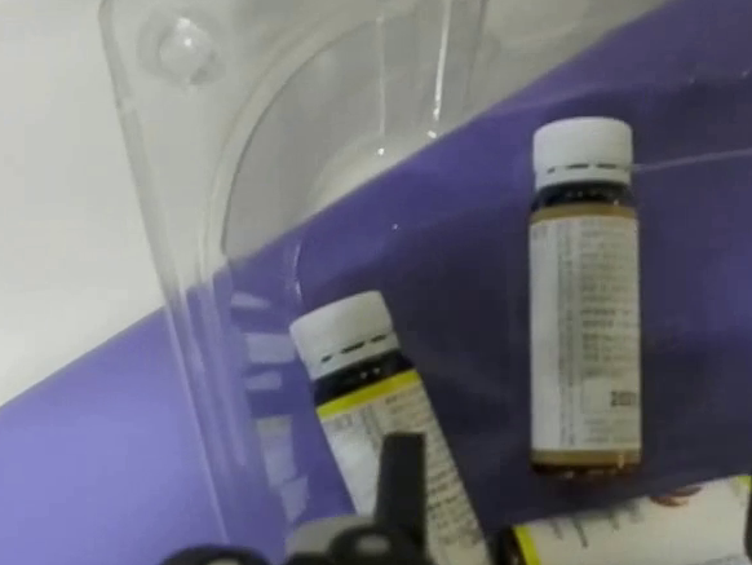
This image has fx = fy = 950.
A crop window starts centred on the image; to move it farther from the crosswise bottle located at (644, 550), should it slide right or left?
Answer:
Left
Assuming x increases rightward, does the crosswise bottle located at (644, 550) have a larger x-coordinate than the image's centre pixel?
Answer:
Yes
